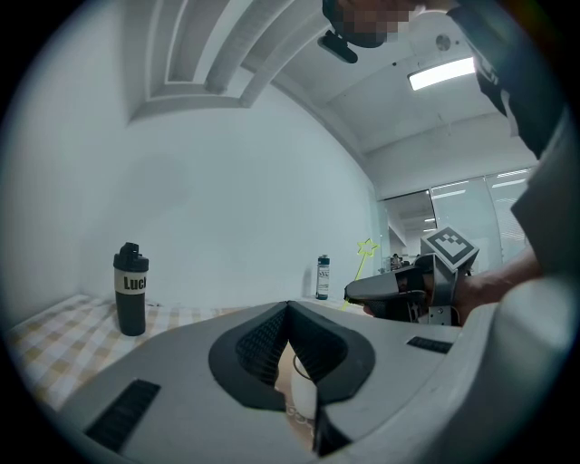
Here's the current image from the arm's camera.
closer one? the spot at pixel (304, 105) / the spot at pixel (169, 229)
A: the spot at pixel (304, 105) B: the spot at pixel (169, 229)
B
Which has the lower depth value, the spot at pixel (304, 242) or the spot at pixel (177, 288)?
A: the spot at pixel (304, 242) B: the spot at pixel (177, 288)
B
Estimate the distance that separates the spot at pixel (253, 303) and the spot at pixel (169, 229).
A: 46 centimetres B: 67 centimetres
A
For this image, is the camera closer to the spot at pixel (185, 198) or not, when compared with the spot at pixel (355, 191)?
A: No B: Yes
B
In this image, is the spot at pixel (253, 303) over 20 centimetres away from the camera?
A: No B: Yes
B
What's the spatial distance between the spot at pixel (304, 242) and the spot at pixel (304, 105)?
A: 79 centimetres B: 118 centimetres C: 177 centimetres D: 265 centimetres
C
